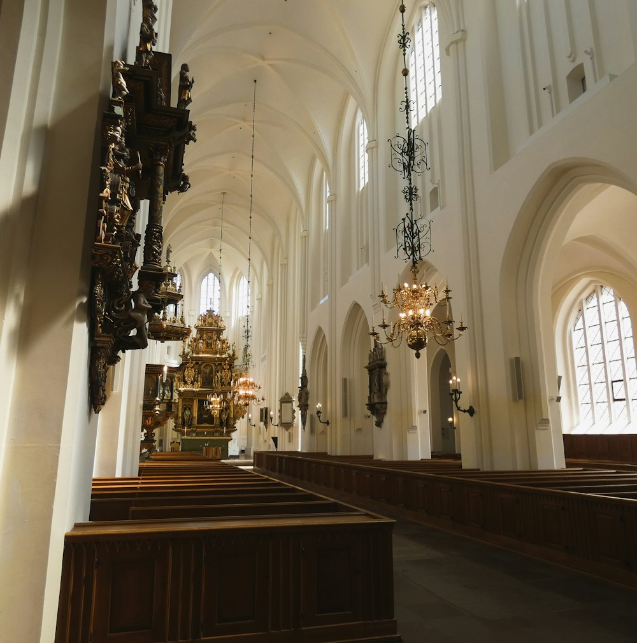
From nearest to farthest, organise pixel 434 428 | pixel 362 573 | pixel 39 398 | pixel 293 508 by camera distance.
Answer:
pixel 39 398 → pixel 362 573 → pixel 293 508 → pixel 434 428

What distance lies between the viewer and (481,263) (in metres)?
10.6

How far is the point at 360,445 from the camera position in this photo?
1791cm

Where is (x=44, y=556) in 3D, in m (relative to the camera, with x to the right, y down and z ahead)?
(-1.51, 1.29, 3.02)

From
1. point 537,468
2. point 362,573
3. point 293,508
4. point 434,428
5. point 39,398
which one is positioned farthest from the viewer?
point 434,428

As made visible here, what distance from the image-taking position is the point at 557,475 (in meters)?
8.00

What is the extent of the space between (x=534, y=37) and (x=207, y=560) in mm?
10497

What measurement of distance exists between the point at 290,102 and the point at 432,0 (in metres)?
7.58

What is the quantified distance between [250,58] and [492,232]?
35.5 feet

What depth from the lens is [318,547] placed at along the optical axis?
3771 millimetres

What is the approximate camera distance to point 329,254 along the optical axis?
19969 millimetres

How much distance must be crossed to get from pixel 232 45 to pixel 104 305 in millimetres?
15203

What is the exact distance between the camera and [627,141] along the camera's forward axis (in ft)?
23.8

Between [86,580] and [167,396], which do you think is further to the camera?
[167,396]

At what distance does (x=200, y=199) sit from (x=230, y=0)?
43.4 ft

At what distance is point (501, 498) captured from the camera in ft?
22.2

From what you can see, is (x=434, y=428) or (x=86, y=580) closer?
(x=86, y=580)

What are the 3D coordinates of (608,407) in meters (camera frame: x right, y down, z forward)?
(8.48, 2.50, 16.03)

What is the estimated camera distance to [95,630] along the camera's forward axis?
10.8ft

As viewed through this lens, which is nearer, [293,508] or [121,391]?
[293,508]

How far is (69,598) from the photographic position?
3.26m

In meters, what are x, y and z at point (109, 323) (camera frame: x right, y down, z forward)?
(-1.35, 0.01, 3.53)

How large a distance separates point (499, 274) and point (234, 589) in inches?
313
